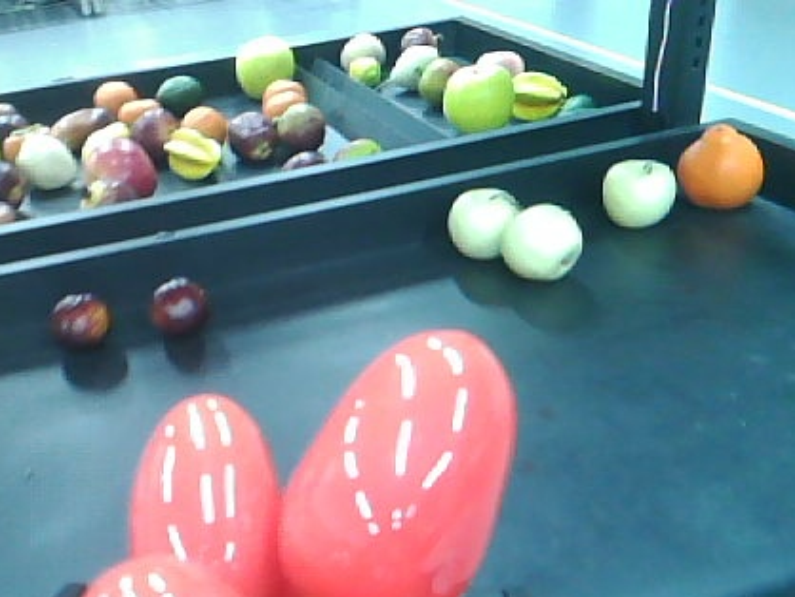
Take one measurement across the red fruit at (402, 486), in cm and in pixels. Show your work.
True size: about 2.6 cm
Opposite edges: (316, 437), (489, 536)
Size in the image = sqrt((489 - 316)^2 + (536 - 437)^2) = 199 px
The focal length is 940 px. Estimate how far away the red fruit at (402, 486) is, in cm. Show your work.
Depth = focal length * true size / size in the image = 940 * 2.6 / 199 = 12.3 cm
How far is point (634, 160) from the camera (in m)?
1.206
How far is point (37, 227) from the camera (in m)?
1.146
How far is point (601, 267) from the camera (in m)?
1.063
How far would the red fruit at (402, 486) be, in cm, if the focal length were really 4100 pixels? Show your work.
Depth = focal length * true size / size in the image = 4100 * 2.6 / 199 = 53.6 cm
